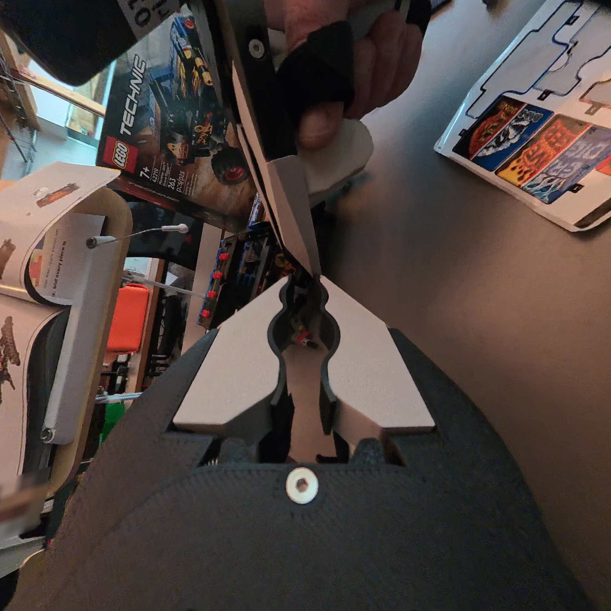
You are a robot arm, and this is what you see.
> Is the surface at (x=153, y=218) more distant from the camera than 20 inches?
Yes.
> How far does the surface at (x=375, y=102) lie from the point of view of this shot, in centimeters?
14.7 centimeters.
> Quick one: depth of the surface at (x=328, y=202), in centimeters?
25.4 centimeters.
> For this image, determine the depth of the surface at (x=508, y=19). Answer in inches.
5.9 inches.
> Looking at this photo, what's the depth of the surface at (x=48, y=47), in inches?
4.4 inches.
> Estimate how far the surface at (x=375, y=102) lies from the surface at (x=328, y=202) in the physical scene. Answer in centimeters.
10.9 centimeters.
